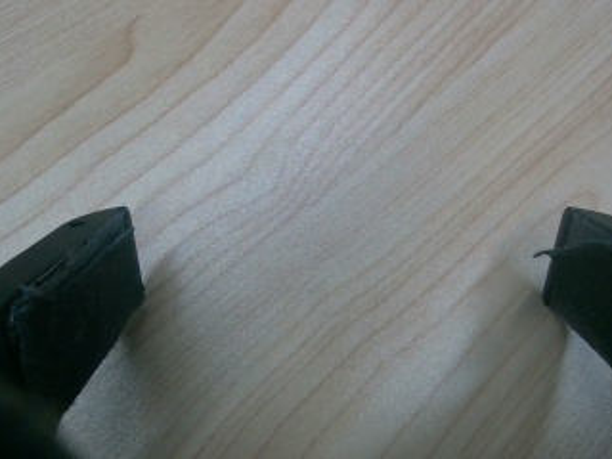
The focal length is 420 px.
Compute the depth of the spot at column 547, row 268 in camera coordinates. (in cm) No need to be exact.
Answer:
10
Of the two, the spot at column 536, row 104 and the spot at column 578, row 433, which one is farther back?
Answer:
spot at column 536, row 104
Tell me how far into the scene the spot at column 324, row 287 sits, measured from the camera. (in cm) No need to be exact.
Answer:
10
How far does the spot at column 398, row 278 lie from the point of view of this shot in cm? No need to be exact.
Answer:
10
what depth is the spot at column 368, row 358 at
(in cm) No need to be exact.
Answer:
9
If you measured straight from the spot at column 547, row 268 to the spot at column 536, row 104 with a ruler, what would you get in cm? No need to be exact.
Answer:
5
